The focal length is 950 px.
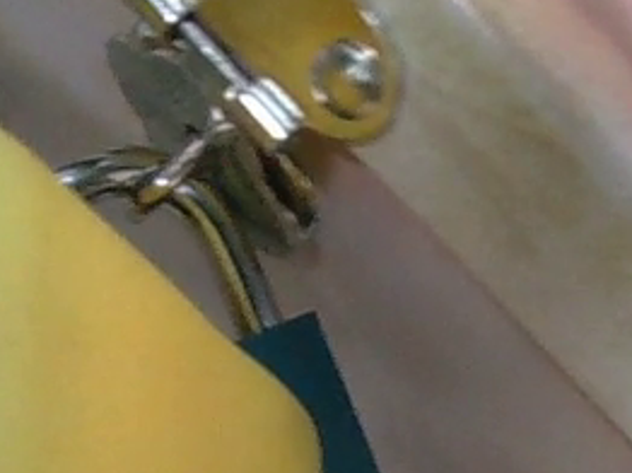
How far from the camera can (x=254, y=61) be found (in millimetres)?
65

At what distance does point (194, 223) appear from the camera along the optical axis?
80mm

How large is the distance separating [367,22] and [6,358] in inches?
1.19

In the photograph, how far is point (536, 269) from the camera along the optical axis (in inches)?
2.43

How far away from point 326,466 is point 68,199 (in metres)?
0.037

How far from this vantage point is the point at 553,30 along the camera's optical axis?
0.184 ft

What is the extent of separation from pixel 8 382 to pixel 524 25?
3.5 centimetres

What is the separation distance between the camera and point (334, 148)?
0.069 metres

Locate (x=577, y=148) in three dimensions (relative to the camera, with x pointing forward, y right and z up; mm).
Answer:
(55, 15, 5)

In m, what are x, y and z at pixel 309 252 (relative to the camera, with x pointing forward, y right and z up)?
(0.082, -0.001, -0.002)

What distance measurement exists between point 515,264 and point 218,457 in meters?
0.023

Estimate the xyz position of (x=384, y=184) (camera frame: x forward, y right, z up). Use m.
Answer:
(0.068, 0.005, 0.004)

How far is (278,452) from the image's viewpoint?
0.204ft

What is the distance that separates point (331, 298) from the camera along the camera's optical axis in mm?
85

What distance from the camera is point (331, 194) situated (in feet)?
0.241

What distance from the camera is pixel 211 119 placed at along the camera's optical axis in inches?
2.76

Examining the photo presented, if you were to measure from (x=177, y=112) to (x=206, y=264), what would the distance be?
0.016 meters
